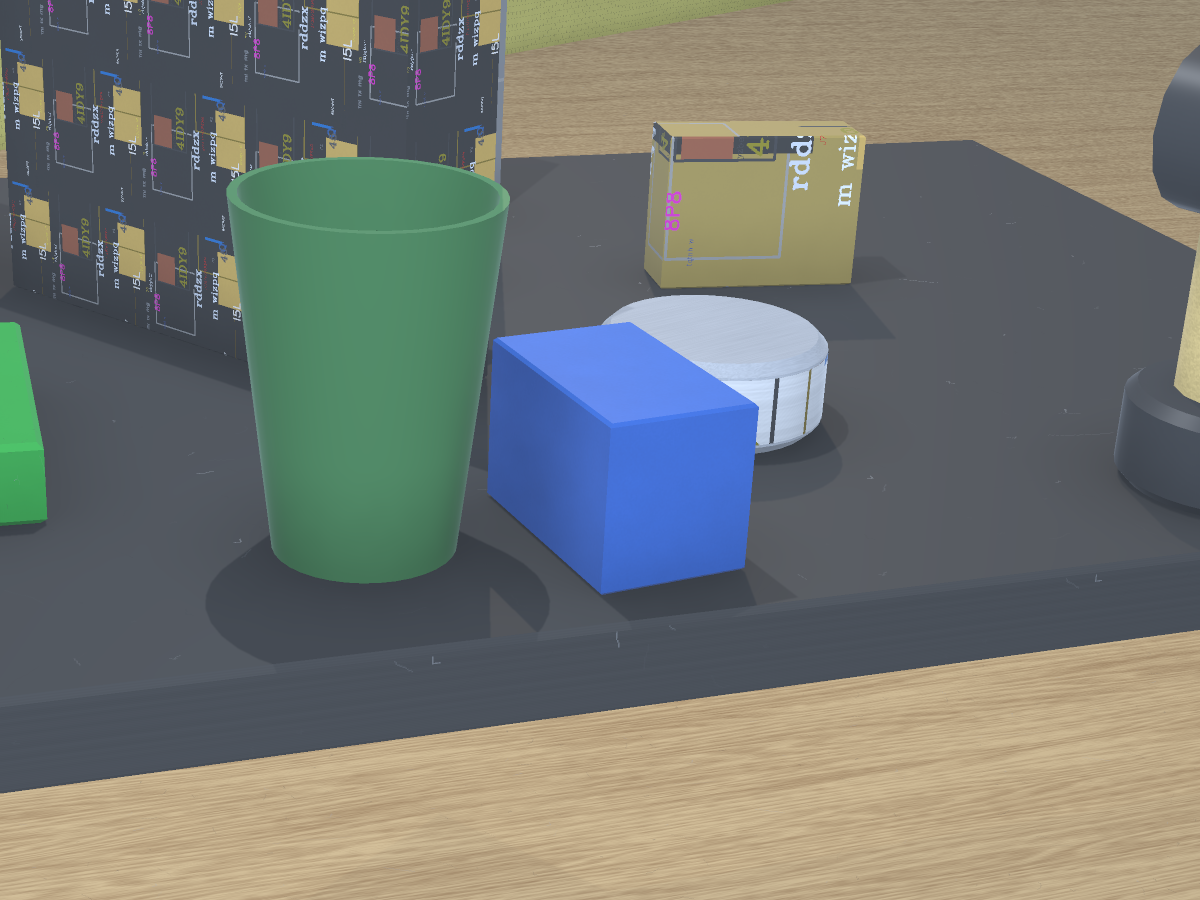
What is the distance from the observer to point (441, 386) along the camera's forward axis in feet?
2.030

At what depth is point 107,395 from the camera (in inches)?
30.43

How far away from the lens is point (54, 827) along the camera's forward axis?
1.815m

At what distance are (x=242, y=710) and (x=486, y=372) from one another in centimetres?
25.0

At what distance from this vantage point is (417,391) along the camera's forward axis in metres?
0.614

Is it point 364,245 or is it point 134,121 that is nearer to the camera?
point 364,245

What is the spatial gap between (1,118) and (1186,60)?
3426mm

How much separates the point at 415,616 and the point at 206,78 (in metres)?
0.263

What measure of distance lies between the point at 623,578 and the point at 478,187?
12.9cm

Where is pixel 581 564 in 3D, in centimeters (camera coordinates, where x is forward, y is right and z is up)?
(65.0, -0.6, -3.6)

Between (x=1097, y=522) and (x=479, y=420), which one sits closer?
(x=1097, y=522)

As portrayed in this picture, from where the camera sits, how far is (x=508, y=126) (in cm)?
424.4

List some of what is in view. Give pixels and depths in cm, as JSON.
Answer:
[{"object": "cup", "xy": [366, 353], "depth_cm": 60.3}, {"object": "box", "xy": [753, 203], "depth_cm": 92.2}]

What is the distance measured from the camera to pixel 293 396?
0.616 metres

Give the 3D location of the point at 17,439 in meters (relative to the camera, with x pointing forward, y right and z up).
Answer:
(0.658, -0.183, 0.003)

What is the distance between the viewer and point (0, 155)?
382.6 cm

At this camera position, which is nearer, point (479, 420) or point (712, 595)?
point (712, 595)

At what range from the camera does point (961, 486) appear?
29.04 inches
